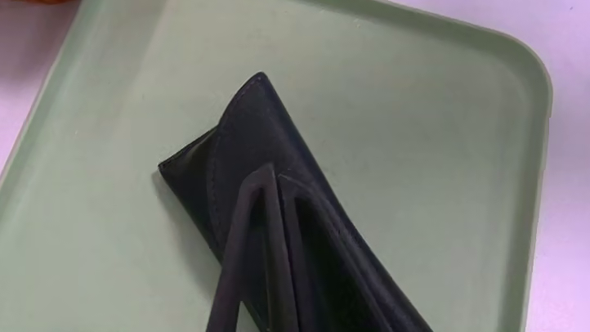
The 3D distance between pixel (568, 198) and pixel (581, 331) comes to 7.2 cm.
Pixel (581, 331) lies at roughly 27.9 cm from the camera.
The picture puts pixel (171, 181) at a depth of 26.3 cm.
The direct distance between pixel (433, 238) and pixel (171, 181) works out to 14.0 cm.
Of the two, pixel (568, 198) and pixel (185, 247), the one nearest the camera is pixel (185, 247).
